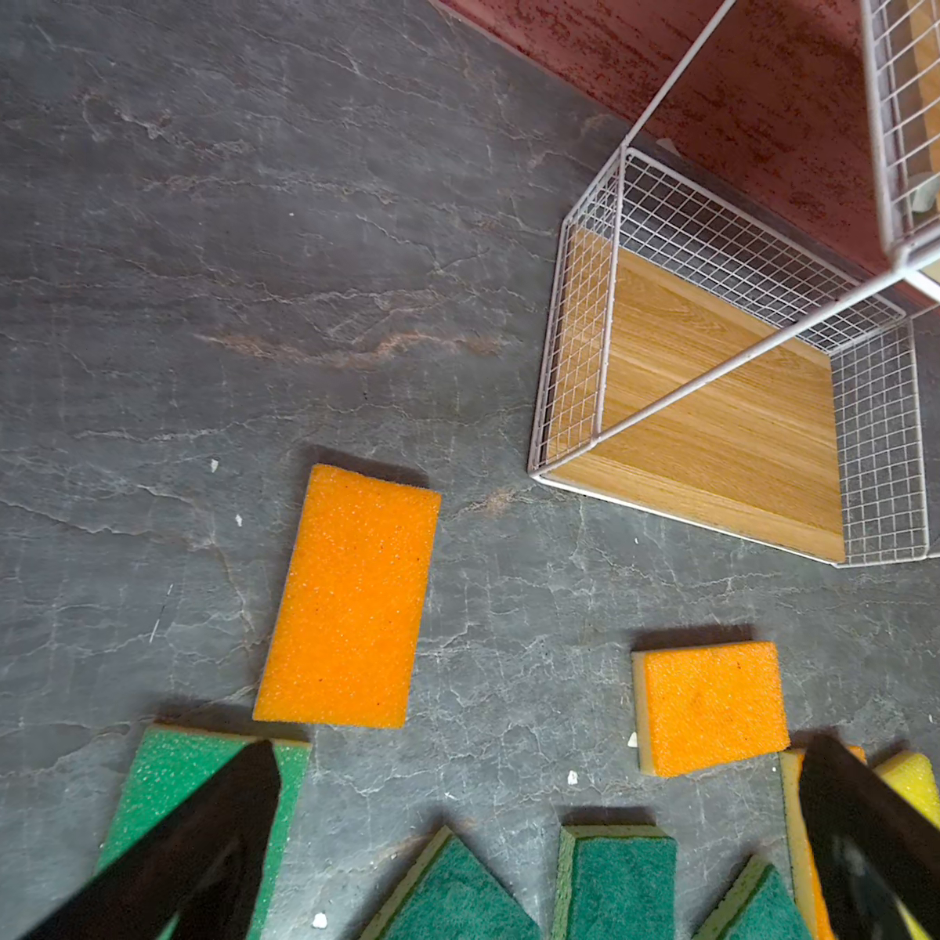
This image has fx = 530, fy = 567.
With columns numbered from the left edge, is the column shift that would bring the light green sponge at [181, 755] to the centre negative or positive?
Positive

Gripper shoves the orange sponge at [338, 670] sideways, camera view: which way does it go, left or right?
Left

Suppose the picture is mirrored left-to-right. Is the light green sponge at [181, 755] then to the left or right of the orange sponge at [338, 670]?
Right

